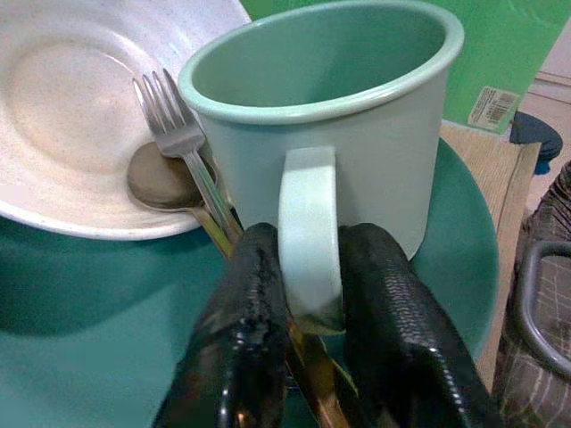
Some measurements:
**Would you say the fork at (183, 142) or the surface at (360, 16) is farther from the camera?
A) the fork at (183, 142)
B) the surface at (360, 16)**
A

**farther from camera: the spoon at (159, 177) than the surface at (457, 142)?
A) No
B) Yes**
A

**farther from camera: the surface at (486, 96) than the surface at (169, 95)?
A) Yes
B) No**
A

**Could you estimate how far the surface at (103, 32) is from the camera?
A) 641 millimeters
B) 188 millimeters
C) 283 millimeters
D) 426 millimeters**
B

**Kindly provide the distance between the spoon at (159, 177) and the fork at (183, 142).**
21 millimeters.

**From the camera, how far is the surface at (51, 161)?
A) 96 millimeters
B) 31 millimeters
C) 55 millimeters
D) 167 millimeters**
D

